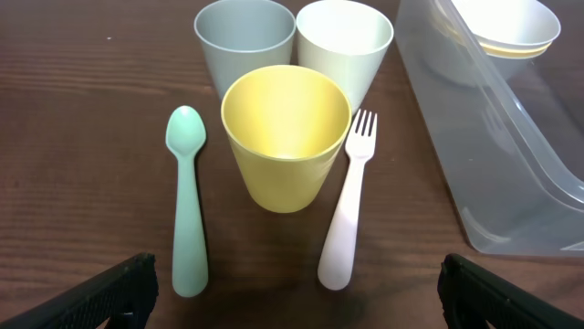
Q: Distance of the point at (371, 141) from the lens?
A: ~26.3 cm
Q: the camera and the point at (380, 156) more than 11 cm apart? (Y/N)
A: Y
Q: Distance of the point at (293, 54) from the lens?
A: ~26.8 cm
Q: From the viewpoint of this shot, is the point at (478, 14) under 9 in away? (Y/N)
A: N
